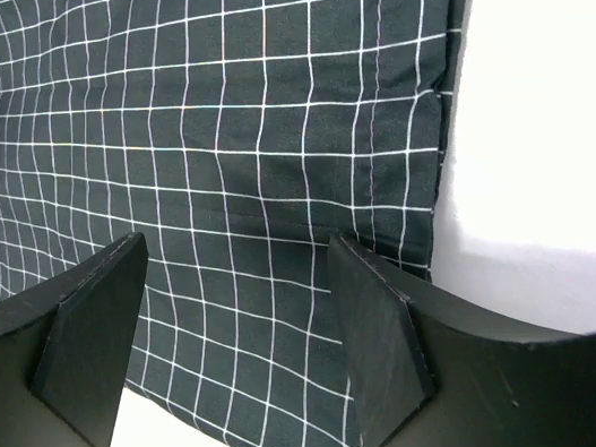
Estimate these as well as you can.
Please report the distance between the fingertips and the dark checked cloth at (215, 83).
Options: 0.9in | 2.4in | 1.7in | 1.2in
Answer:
2.4in
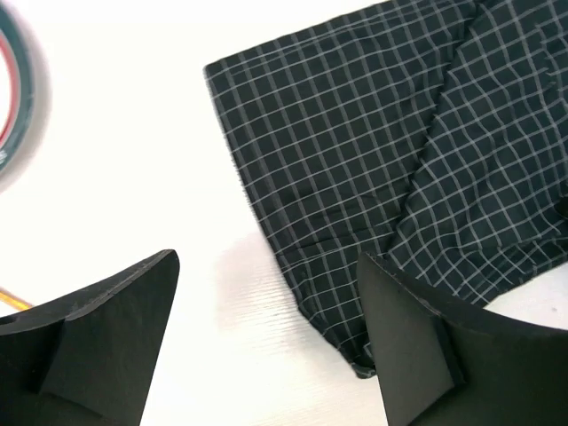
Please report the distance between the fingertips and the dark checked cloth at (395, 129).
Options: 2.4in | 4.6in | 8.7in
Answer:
8.7in
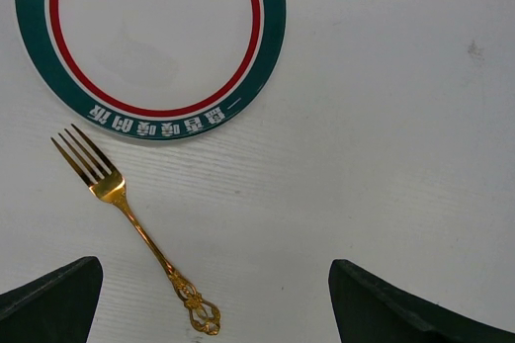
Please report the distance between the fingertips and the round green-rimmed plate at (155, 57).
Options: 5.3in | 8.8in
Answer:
8.8in
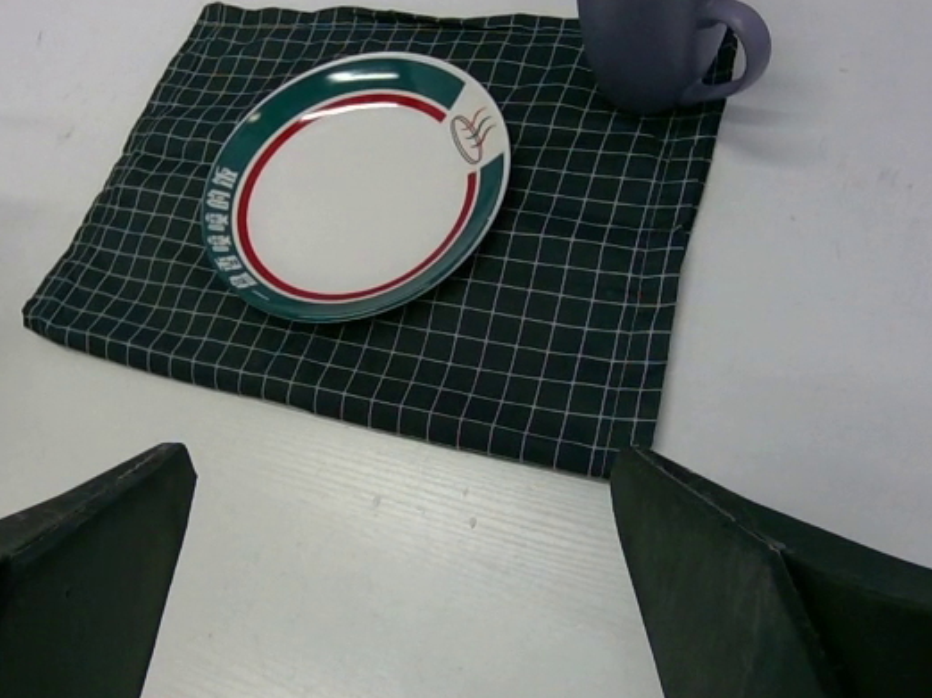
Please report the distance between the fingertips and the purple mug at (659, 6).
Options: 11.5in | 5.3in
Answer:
11.5in
